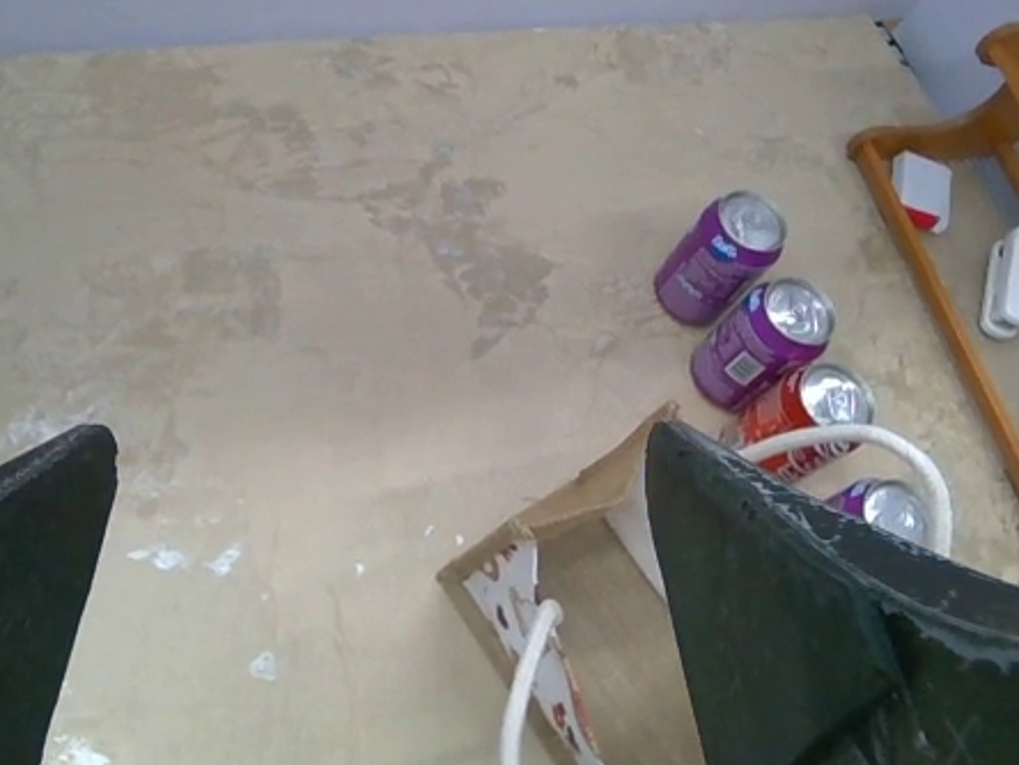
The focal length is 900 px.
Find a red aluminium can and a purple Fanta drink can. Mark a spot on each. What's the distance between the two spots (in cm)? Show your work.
Red aluminium can: at (818, 393), depth ≈ 59.1 cm
Purple Fanta drink can: at (735, 240), depth ≈ 64.7 cm
Difference across the image ≈ 11.1 cm
Depth difference = 64.7 - 59.1 = 5.6 cm
Total distance = √(difference across the image² + depth difference²) = √(11.1² + 5.6²) = 12.4 cm
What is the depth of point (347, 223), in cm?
72.7
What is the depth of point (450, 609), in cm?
59.1
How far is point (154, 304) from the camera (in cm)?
66.0
